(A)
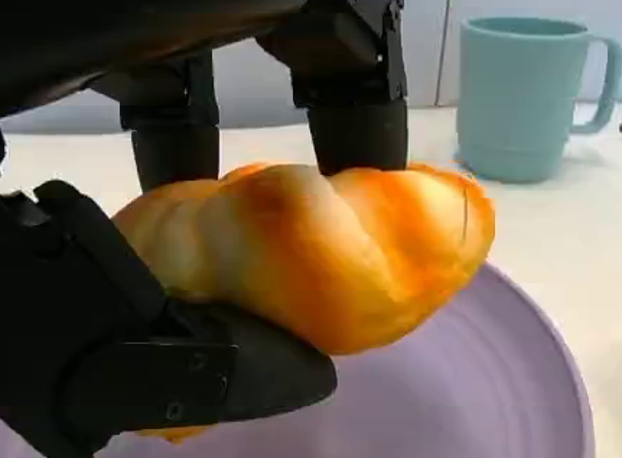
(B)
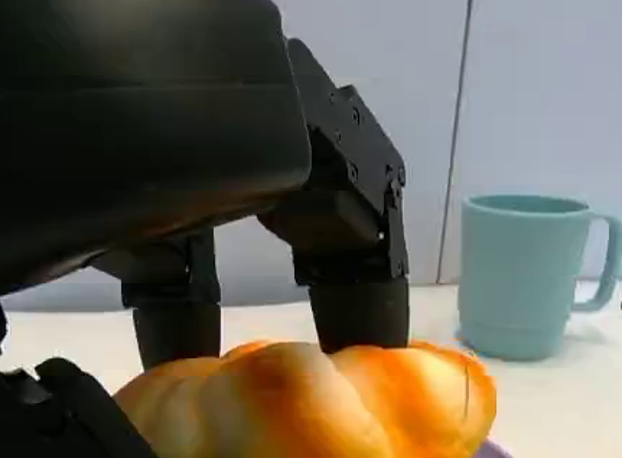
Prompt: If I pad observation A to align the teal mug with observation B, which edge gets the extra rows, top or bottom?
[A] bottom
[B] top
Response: [B]

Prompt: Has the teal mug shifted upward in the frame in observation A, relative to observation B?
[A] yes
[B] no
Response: [A]

